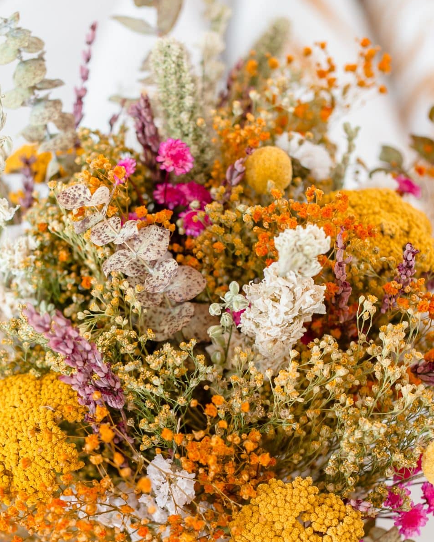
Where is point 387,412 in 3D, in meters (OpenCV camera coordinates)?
(0.09, 0.08, 0.54)

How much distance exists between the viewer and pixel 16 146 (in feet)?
3.24

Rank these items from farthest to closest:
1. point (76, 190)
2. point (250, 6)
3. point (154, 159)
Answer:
point (250, 6) > point (154, 159) > point (76, 190)

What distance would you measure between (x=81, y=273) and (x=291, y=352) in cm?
15

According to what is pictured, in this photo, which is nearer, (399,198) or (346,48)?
(399,198)

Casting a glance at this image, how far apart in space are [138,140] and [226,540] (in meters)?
0.24

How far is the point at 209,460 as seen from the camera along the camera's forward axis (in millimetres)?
518

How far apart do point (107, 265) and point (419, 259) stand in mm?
189

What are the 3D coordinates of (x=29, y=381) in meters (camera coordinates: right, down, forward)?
(-0.11, 0.06, 0.56)

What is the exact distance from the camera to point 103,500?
1.82 ft

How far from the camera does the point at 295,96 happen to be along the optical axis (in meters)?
0.81

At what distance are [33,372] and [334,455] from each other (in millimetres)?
176

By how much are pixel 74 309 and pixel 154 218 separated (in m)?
0.09

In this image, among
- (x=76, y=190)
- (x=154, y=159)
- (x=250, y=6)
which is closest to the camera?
(x=76, y=190)

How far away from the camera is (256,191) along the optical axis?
60 centimetres

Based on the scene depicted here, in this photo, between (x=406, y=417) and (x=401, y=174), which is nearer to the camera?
(x=406, y=417)

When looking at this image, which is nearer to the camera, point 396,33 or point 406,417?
point 406,417

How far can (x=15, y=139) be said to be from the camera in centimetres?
85

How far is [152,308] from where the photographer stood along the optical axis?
1.85 ft

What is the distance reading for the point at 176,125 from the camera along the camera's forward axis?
60 cm

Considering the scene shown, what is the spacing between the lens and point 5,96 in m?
0.57

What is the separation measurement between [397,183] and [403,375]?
20cm

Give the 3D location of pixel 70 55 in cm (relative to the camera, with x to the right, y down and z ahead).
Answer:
(-19, -27, 129)
